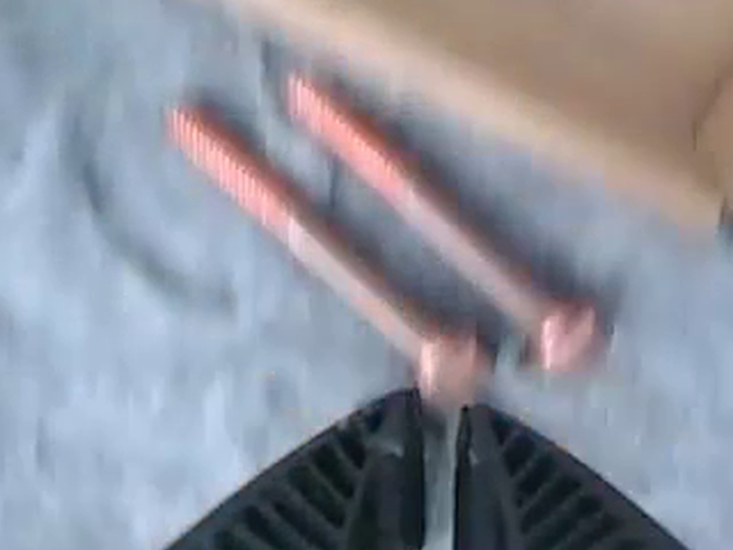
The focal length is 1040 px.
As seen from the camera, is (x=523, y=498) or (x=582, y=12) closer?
(x=523, y=498)

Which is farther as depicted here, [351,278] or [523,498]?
[351,278]

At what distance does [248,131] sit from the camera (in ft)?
0.647

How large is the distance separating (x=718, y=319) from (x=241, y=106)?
99 mm

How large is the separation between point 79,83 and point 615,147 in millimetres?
101

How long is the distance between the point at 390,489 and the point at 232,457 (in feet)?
0.339

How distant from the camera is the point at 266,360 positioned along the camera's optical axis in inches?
8.34

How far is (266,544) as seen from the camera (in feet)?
0.354

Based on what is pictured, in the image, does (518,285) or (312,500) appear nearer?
(312,500)

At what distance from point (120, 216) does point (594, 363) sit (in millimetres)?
96

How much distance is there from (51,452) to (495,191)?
0.108m

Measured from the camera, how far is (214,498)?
22.3 centimetres

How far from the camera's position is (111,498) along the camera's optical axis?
0.227 m

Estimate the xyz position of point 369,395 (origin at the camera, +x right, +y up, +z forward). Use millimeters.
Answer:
(1, -24, 210)

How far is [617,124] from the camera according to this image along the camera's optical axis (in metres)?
0.172

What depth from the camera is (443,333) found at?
0.196 metres

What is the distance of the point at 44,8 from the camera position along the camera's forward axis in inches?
7.73

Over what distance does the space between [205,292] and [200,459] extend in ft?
0.121

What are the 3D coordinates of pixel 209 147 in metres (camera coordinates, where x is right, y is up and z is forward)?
(-0.028, 0.023, 0.191)

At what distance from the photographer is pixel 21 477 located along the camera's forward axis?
22.8cm

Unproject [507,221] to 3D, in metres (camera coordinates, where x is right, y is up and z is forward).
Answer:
(0.027, 0.010, 0.196)
